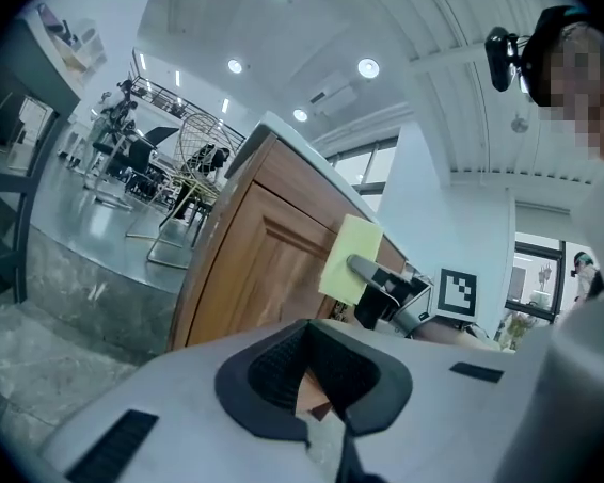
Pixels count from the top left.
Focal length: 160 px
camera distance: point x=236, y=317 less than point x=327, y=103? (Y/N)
Y.
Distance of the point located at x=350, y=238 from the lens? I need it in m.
The point located at x=350, y=238 sits about 0.26 metres away.
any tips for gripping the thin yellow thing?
Pinch it gently near an edge and move slowly so it doesn't bend or slip.
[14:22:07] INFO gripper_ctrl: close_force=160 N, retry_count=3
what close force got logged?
160 N
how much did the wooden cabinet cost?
can't tell from the photo
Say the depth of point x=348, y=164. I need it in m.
About 4.77 metres.
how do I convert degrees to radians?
Multiply the degrees by pi and divide by 180.
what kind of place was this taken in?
It's a bright indoor space with white walls, ceiling lights and a shiny grey floor.
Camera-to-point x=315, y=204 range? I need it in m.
Around 0.26 metres.
